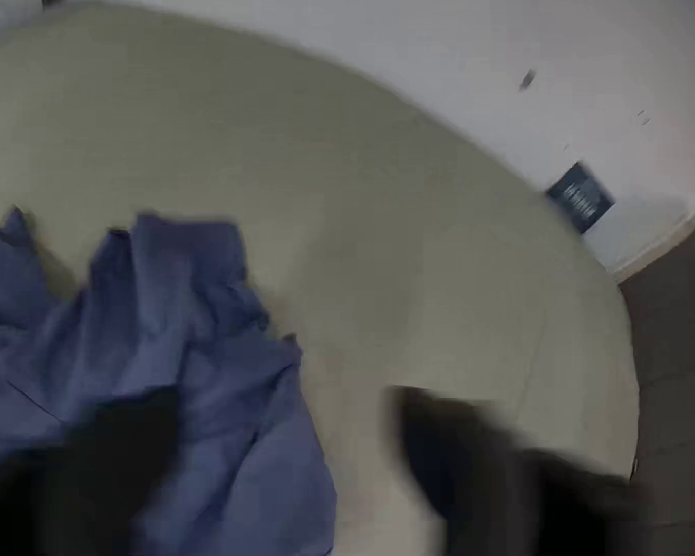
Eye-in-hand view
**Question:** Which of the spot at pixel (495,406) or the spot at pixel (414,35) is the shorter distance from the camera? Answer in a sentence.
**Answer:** For the spot at pixel (495,406) versus the spot at pixel (414,35), closer to the camera is the spot at pixel (495,406).

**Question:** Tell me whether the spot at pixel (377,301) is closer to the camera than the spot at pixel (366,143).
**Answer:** Yes.

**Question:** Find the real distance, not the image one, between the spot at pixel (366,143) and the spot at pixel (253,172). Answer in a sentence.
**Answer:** The spot at pixel (366,143) and the spot at pixel (253,172) sit about 0.167m from each other.

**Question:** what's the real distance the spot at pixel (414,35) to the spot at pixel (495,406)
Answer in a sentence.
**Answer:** The distance separating the spot at pixel (414,35) and the spot at pixel (495,406) is roughly 0.639m.

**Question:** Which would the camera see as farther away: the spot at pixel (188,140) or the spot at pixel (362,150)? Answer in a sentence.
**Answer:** From the camera's viewpoint, the farther of the spot at pixel (188,140) and the spot at pixel (362,150) is the spot at pixel (362,150).

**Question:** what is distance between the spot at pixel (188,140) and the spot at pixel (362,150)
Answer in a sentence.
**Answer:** The spot at pixel (188,140) and the spot at pixel (362,150) are 0.210m apart.

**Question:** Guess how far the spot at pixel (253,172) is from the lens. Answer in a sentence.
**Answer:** The spot at pixel (253,172) appears at a camera distance of 0.265m.

